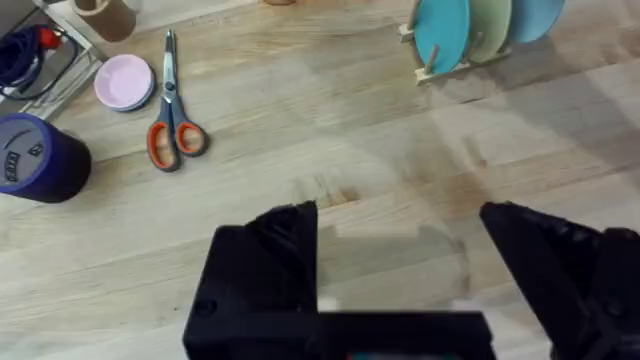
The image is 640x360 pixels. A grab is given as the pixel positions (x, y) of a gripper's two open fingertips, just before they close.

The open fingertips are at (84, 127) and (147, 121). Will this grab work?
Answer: No

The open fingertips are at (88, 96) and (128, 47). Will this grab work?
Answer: No

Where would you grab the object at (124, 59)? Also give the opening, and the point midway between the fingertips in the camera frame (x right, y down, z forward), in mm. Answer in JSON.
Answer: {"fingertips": [[106, 110], [150, 63]], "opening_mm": 90, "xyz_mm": [-264, -136, 511]}

